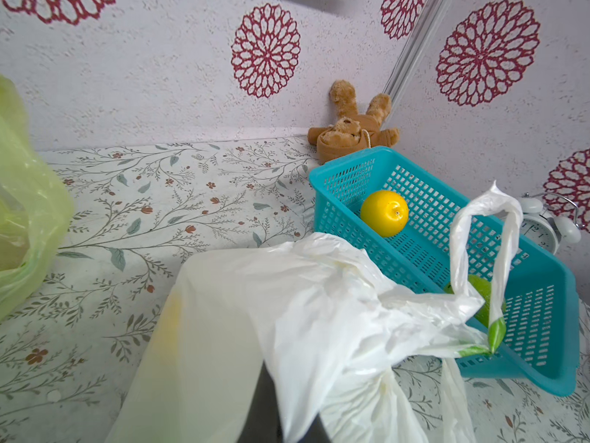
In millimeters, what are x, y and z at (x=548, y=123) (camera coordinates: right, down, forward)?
(543, -196, 544)

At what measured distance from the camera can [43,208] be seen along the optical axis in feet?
0.626

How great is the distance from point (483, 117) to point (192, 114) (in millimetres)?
705

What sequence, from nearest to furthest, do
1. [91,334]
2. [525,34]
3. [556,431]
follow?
[91,334] < [556,431] < [525,34]

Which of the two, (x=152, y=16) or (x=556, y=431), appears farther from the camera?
(x=152, y=16)

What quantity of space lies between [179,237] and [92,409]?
0.193m

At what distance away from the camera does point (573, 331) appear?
293mm

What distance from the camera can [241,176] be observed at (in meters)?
0.485

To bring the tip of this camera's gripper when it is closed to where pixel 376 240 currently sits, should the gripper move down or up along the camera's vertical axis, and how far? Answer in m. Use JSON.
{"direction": "up", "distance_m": 0.027}

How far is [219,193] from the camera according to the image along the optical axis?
1.432ft

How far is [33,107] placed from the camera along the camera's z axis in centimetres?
37.4

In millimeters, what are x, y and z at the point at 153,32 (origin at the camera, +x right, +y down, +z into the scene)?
(-233, -293, 399)

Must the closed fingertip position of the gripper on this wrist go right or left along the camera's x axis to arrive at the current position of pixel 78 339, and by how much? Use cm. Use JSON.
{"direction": "left", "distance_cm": 21.6}

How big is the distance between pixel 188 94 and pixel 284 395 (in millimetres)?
549

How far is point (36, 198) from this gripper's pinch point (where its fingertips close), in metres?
0.227

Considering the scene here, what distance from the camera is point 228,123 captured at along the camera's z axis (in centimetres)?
57.7

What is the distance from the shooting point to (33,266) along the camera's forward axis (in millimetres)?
195

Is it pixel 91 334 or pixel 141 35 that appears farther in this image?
pixel 141 35

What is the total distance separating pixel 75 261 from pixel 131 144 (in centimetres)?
27.8

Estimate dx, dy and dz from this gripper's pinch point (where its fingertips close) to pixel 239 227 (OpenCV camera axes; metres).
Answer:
(-0.087, -0.040, 0.301)

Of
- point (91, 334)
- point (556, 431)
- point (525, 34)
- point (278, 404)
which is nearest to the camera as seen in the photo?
point (278, 404)

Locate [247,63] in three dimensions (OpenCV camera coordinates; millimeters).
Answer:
(-101, -311, 515)

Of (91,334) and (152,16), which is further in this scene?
(152,16)

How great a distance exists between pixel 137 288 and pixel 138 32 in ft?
1.244

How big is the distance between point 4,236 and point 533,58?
93.2 centimetres

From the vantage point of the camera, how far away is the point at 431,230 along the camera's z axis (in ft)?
1.629

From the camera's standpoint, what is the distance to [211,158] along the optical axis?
0.501m
